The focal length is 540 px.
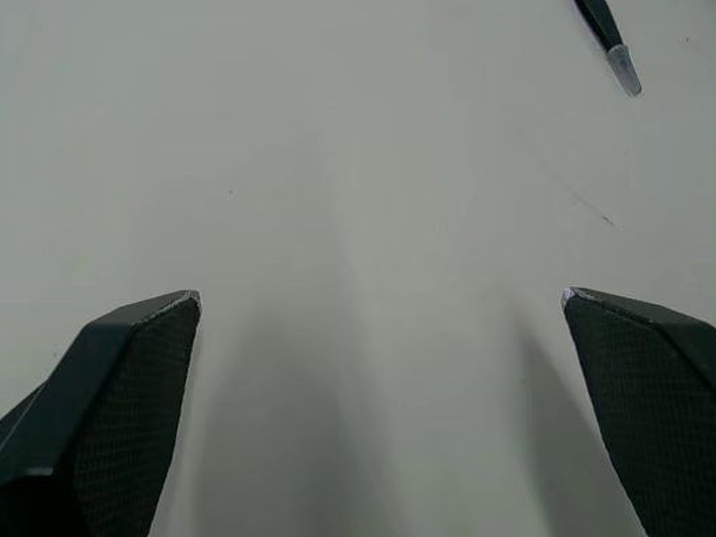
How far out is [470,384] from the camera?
4.60 inches

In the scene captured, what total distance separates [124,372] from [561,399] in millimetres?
87

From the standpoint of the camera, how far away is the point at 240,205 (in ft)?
0.475

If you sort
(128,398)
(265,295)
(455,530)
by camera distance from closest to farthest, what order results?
(128,398) < (455,530) < (265,295)

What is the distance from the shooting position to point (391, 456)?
0.352ft

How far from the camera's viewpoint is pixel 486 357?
0.121m

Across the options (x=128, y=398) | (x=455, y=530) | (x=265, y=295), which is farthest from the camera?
(x=265, y=295)

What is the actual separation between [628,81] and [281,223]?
132mm

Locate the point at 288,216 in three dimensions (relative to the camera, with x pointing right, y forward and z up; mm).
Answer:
(-18, 143, 14)

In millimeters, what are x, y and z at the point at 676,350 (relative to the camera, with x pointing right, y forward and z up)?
(41, 71, -10)

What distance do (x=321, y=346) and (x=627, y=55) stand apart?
0.515 feet

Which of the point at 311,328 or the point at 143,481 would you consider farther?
the point at 311,328

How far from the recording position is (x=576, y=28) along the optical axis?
20.6 cm

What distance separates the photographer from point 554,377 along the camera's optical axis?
118 mm

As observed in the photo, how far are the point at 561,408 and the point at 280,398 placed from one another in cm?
5.8

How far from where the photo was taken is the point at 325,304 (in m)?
0.127

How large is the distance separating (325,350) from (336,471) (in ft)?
0.086

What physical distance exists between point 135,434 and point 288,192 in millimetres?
90

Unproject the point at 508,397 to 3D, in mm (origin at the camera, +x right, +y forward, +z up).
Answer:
(31, 115, -27)

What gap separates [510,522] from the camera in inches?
3.94

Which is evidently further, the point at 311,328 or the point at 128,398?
the point at 311,328

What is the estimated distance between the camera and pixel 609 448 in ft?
0.298

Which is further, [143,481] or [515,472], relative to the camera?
[515,472]
